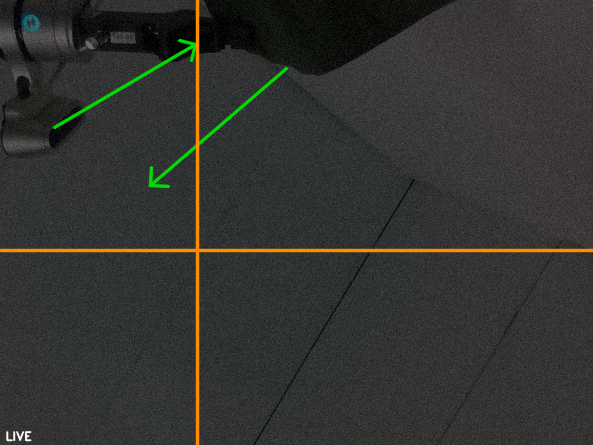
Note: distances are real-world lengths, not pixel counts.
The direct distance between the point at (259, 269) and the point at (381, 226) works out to 0.323 m.
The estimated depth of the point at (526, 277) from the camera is 1.046 m.
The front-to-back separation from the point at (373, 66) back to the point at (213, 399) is 0.544 m.
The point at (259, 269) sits 1.202 m from the camera.
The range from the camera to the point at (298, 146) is 1.148 m.
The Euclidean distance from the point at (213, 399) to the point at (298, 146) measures 0.587 m.
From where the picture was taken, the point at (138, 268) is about 1.051 m away.
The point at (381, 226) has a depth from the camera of 1.336 m.
